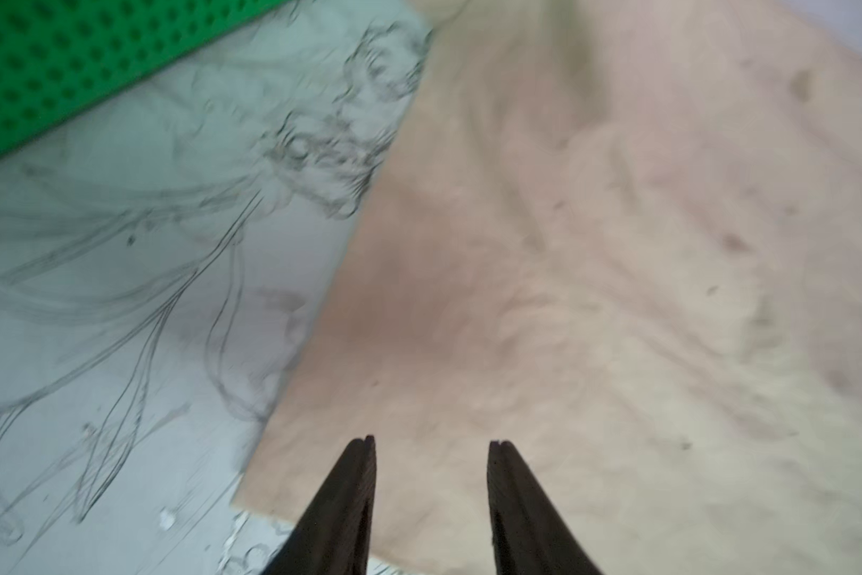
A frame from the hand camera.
In this image, is the green basket at (61,19) less than 20 inches from the tips of the fingers?
yep

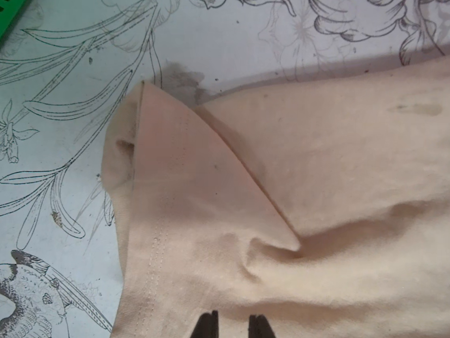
In this image, is the beige t-shirt at (400,210) less than 2 inches from the tips of the fingers?
nope

